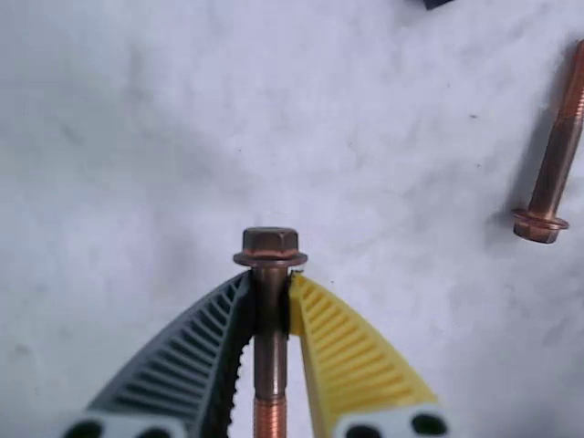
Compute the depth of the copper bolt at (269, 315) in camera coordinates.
11.9 centimetres
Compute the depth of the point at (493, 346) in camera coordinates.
19.1 centimetres
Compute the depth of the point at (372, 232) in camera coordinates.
17.2 centimetres
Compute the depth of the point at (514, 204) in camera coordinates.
16.8 centimetres
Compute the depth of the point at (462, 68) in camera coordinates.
15.1 centimetres
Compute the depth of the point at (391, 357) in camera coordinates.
9.4 centimetres
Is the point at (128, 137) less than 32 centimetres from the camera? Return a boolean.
true
